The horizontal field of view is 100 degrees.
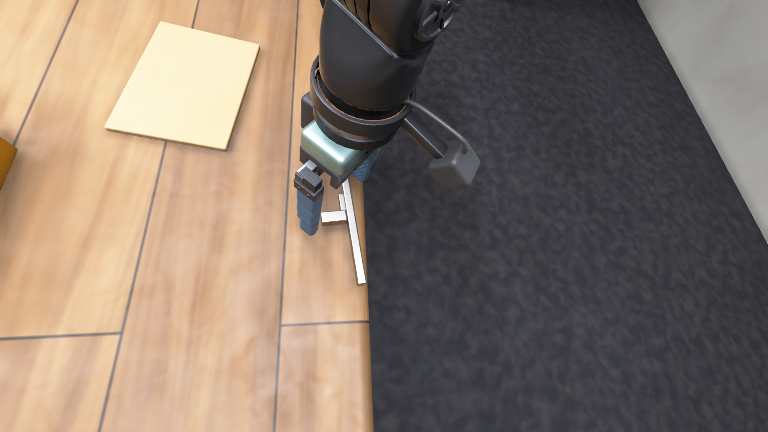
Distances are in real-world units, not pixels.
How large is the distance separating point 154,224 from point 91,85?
202 millimetres

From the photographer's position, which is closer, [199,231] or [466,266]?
[199,231]

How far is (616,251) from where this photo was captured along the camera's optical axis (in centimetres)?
140.7

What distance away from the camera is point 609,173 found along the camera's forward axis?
1585 millimetres

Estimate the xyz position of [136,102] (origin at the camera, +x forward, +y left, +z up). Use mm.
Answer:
(382, 293, 134)

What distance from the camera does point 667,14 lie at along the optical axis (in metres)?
2.133

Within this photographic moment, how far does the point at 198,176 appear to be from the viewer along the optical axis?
37.2 cm

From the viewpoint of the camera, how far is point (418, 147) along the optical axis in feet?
4.561

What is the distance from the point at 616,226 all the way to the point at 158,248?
1.712 m

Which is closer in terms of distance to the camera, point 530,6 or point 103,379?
point 103,379

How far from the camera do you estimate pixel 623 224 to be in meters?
1.477

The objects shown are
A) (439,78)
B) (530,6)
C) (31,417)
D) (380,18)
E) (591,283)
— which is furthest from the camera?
(530,6)

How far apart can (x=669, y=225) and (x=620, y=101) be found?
75.3 cm

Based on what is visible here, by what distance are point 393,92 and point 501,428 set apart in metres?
1.190

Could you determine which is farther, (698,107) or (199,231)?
(698,107)

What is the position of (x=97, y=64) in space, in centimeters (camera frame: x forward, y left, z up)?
(39.8, 35.3, 18.7)

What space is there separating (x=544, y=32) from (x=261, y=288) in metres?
2.253

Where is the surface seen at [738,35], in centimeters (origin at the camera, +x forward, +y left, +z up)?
(177.3, -194.7, 99.1)

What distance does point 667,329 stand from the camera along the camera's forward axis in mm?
1310

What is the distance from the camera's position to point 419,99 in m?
1.499

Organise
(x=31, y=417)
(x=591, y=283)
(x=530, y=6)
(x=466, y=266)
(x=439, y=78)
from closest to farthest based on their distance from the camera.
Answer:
(x=31, y=417)
(x=466, y=266)
(x=591, y=283)
(x=439, y=78)
(x=530, y=6)

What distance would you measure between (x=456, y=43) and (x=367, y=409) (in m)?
1.822

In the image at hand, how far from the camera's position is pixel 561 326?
1212mm
